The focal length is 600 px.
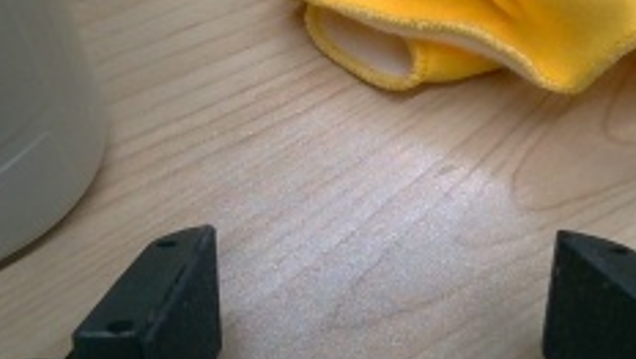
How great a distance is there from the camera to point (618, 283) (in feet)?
0.240

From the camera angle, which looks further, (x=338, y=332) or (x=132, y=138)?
(x=132, y=138)

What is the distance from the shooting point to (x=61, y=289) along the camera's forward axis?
0.112 metres

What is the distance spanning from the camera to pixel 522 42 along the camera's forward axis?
130mm

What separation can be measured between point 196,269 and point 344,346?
3.6 centimetres

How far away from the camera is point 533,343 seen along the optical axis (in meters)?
0.105

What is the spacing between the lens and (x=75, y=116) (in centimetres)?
11.0

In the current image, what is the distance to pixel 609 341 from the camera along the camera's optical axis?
74 mm

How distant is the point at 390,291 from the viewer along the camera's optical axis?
11.1cm

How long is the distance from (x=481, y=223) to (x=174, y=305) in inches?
2.76

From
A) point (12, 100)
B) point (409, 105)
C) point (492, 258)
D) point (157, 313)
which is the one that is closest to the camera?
point (157, 313)

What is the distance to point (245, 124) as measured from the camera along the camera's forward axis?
5.31 inches

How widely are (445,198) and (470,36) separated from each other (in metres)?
0.034

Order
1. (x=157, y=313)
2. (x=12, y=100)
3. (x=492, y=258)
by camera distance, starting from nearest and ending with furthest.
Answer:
1. (x=157, y=313)
2. (x=12, y=100)
3. (x=492, y=258)

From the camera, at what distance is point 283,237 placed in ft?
0.388

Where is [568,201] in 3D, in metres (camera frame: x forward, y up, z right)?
(0.123, -0.005, 0.052)

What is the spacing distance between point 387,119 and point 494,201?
30mm

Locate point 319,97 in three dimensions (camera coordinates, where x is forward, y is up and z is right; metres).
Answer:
(0.139, 0.019, 0.000)

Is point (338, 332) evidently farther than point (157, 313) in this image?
Yes

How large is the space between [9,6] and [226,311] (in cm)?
6.0

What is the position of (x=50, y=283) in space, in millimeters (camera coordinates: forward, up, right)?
(113, -20, -51)

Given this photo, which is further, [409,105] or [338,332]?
[409,105]

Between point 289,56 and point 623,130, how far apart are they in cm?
7.9
